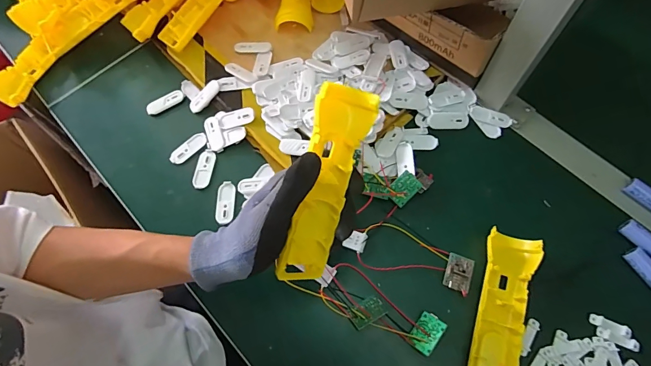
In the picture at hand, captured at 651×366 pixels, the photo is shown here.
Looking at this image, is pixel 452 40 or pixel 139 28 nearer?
pixel 452 40

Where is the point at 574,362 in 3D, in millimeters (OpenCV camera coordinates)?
(232, 168, 350)

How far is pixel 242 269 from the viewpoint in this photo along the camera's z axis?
28.5cm

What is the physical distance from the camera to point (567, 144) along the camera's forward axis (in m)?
0.437

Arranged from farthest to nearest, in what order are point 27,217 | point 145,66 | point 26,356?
point 145,66 > point 27,217 > point 26,356

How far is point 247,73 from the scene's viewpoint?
482 millimetres

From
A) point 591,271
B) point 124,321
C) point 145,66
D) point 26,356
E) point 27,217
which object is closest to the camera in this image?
point 26,356

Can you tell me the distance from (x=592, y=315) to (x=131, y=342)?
0.484m

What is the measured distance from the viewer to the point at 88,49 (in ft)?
1.705

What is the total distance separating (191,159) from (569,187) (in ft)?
1.437

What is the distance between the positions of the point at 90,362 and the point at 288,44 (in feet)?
1.373

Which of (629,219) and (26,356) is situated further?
(629,219)

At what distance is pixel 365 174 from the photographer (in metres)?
0.422

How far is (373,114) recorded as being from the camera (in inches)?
11.51

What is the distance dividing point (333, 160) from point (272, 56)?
0.253 m

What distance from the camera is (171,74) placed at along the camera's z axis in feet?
1.655

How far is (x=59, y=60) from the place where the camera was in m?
0.511

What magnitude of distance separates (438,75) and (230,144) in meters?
0.272

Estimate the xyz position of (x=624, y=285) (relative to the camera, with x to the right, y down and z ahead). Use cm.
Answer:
(29.7, 10.2, 37.3)

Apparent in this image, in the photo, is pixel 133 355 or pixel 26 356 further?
pixel 133 355

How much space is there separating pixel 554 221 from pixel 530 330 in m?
0.120

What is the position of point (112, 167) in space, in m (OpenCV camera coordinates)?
(-0.259, -0.019, 0.456)

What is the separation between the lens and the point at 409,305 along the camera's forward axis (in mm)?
380
